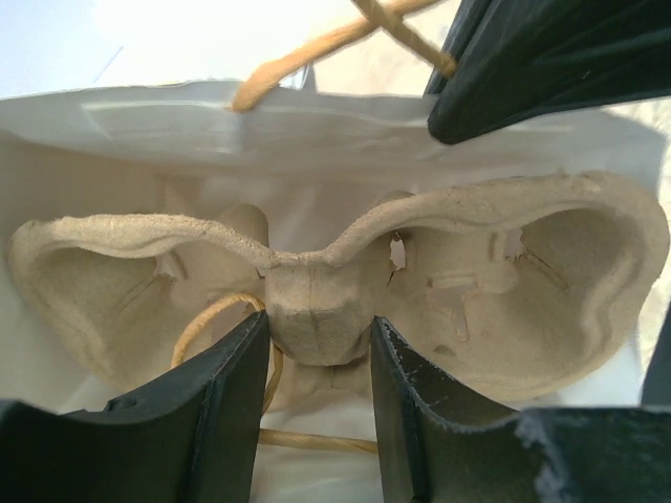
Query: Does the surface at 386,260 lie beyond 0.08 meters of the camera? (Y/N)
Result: Y
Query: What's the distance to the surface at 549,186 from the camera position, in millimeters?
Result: Estimated at 108 millimeters.
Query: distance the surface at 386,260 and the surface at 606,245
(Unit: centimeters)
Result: The distance is about 7 centimeters.
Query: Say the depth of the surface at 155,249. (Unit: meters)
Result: Its depth is about 0.13 meters.
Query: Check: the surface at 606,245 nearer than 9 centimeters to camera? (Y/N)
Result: N
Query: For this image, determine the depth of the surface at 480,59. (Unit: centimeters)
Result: 9 centimeters, roughly.
